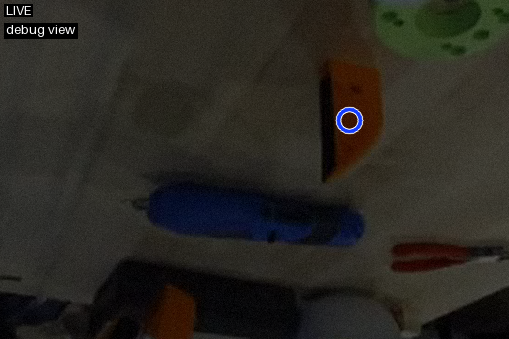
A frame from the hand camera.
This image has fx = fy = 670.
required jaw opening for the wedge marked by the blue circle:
0.043 m
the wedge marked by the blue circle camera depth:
0.445 m
